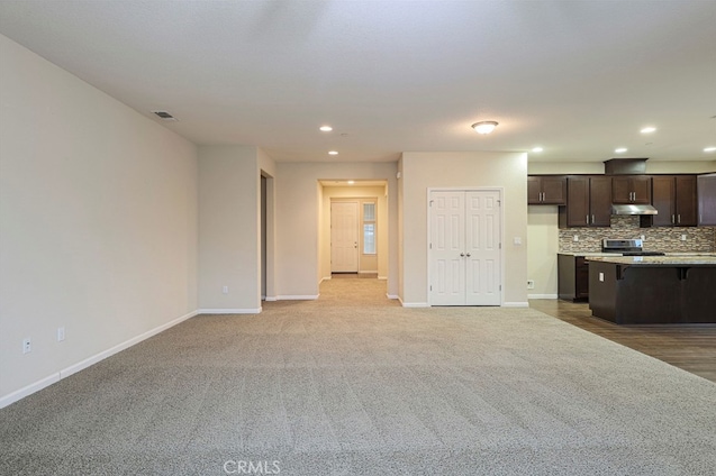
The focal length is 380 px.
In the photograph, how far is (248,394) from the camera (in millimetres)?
2958

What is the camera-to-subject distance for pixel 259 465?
6.76 ft

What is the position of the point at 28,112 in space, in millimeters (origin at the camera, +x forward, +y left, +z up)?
(2978, 2592, 987)

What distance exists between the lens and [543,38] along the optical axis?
2774 mm

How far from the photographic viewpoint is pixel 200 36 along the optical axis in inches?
107

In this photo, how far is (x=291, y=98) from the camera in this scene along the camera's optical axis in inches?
155

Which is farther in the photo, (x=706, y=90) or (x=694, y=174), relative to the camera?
(x=694, y=174)

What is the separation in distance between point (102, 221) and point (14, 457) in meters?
2.31

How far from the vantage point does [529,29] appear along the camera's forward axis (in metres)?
2.66

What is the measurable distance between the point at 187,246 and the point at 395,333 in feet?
11.0

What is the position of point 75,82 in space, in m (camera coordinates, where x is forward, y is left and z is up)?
(3.47, 2.59, 1.43)

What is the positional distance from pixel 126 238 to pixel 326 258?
23.7 ft

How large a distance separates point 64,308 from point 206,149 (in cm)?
343

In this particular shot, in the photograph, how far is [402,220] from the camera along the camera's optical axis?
6.54 m

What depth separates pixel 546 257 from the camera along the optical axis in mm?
7549

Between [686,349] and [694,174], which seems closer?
[686,349]

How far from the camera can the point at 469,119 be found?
4.68 meters

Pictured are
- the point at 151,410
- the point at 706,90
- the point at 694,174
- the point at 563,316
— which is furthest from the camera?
the point at 694,174

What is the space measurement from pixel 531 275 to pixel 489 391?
17.0ft

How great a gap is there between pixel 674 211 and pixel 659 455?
7020mm

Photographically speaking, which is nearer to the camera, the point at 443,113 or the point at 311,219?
the point at 443,113

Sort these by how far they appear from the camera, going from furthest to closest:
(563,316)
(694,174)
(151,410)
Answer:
(694,174)
(563,316)
(151,410)

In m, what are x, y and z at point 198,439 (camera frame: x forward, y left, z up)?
(2.30, 0.97, -1.23)
